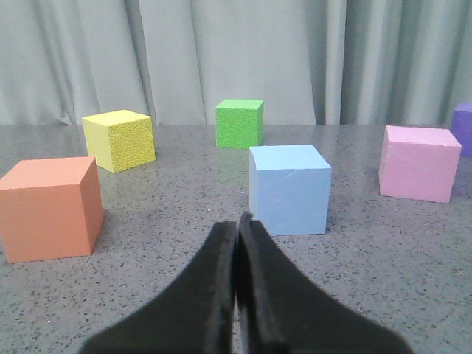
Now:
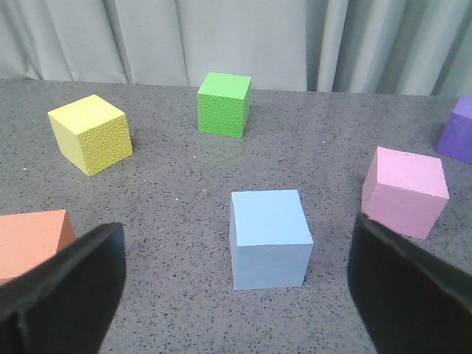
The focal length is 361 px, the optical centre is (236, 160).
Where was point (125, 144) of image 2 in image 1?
[148, 148]
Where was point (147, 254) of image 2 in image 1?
[168, 216]
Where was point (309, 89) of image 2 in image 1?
[318, 123]
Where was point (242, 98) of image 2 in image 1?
[256, 108]
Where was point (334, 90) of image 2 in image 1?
[342, 123]
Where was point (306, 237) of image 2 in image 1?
[323, 165]
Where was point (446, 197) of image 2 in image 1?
[458, 147]
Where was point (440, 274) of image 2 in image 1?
on the gripper
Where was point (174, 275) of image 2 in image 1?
[194, 228]
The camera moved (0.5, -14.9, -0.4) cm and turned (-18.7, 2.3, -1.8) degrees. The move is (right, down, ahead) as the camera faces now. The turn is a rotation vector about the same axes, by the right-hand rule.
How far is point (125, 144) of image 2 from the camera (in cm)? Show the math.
Match in image 1: (148, 148)
Lens distortion: small
Without the rotation = (148, 148) rotated by (18.7, -2.3, 1.8) degrees = (128, 20)
Parallax in y = 20 - 144 = -124 px
Pixels from centre = 20 - 160 = -140 px
Depth = (focal length * move down - pixels from centre * move ahead) / parallax = (361 * (-14.9) - (-140) * (-0.4)) / (-124) = (-5378.9 - 56) / (-124) = -5434.9 / (-124) = 43.8 cm
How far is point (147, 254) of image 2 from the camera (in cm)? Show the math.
Match in image 1: (168, 216)
Lens distortion: small
Without the rotation = (168, 216) rotated by (18.7, -2.3, 1.8) degrees = (153, 95)
Parallax in y = 95 - 254 = -159 px
Pixels from centre = 95 - 160 = -65 px
Depth = (focal length * move down - pixels from centre * move ahead) / parallax = (361 * (-14.9) - (-65) * (-0.4)) / (-159) = (-5378.9 - 26) / (-159) = -5404.9 / (-159) = 34.0 cm
